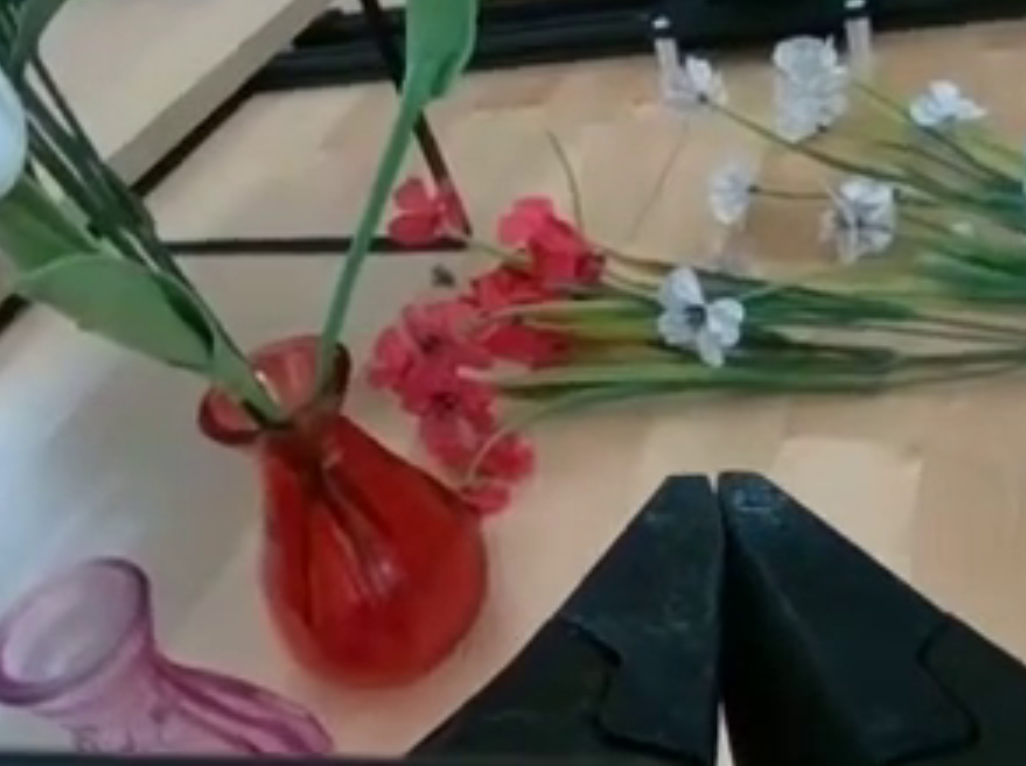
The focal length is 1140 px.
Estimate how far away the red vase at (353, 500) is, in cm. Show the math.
Physical span ≈ 5.4 cm
Opposite edges: (267, 584), (401, 455)
Span in pixels = √((401 - 267)² + (584 - 455)²) = 186 px
Distance = focal length · physical span / span in pixels = 1140 · 5.4 / 186 = 33.1 cm
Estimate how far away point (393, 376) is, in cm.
41.9
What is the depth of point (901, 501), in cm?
35.5
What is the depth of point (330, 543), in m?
0.33
